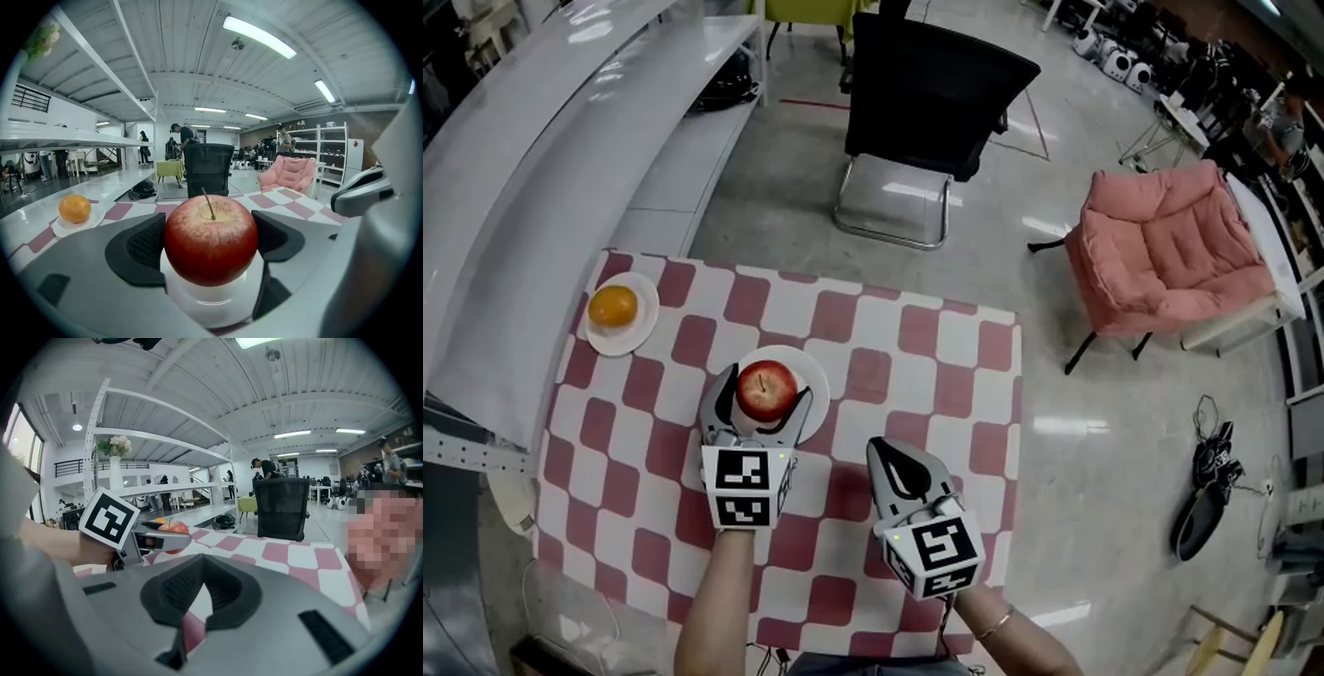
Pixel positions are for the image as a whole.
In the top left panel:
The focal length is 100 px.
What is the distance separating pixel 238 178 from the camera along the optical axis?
132.05 inches

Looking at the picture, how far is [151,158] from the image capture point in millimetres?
4553

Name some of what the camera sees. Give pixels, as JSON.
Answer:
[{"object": "orange", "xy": [75, 207]}, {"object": "red apple", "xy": [210, 237]}, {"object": "small white plate", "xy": [212, 301]}]

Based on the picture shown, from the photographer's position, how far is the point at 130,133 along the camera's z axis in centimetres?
140.5

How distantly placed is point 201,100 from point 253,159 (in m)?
3.774

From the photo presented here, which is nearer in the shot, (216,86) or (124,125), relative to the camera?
(124,125)

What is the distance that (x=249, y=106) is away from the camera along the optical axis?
3.709 m

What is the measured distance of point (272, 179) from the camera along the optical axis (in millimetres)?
1336

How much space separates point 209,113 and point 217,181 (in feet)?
14.910

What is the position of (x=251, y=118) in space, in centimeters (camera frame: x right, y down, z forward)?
(215.0, -256.7, 479.2)

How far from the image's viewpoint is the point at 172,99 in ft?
10.514

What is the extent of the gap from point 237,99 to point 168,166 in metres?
3.390

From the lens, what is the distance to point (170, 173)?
6.976 ft

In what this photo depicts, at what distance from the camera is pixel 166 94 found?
9.288 feet

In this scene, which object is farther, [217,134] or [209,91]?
[217,134]

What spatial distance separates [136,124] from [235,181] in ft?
9.524

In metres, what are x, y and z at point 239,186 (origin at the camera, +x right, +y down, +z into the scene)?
(0.752, 0.542, 2.539)

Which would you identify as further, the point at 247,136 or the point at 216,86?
the point at 247,136
